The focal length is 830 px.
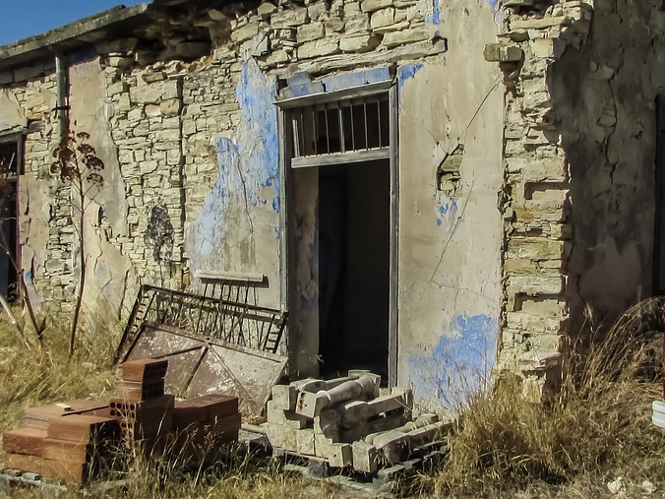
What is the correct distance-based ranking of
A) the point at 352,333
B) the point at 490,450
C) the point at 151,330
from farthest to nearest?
the point at 352,333
the point at 151,330
the point at 490,450

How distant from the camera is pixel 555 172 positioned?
18.6 feet

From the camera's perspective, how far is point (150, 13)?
8.36m

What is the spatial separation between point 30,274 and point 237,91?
4.19 m

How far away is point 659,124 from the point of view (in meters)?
6.63

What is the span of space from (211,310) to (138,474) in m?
3.36

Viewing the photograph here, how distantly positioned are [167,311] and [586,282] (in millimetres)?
4160

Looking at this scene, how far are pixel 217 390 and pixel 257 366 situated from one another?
39 cm

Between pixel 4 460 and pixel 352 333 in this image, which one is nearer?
pixel 4 460

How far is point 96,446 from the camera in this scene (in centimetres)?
481

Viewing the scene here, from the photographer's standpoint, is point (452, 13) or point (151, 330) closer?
point (452, 13)

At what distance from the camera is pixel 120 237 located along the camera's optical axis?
9122mm

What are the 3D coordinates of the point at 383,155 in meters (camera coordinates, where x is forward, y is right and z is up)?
(6.61, 0.41, 0.75)

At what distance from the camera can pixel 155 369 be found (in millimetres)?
4967

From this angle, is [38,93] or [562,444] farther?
[38,93]

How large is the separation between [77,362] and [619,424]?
525 cm

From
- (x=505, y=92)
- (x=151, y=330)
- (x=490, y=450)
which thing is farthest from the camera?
(x=151, y=330)

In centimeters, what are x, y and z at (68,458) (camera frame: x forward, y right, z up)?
(484, -146, -116)

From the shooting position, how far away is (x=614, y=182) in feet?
20.3

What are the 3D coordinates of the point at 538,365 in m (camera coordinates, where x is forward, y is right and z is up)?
(5.56, 1.40, -0.79)

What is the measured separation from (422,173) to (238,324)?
240 centimetres

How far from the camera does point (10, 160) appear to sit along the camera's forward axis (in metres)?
10.9

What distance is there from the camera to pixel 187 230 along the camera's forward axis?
832cm
